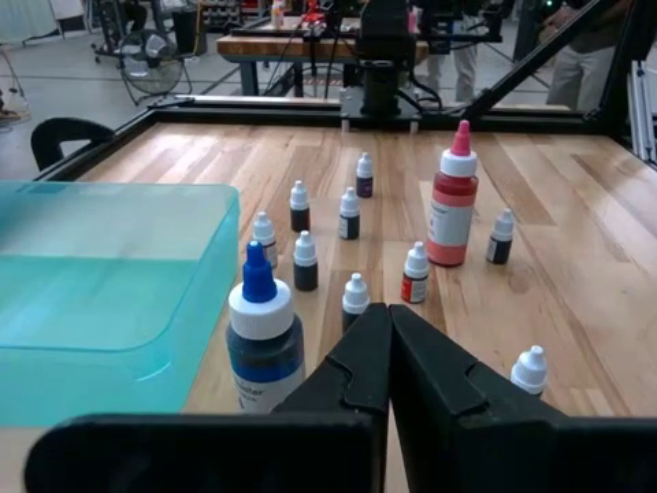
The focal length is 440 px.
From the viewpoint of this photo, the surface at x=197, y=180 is 0.550 m away.
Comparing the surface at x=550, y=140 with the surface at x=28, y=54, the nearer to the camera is the surface at x=550, y=140.
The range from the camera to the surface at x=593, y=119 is 0.681 m.
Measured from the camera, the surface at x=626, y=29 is 0.616 m away.
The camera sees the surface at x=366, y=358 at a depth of 0.075 m.
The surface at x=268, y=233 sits 0.364 m from the camera.
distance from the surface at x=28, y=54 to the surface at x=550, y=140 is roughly 5.576 m
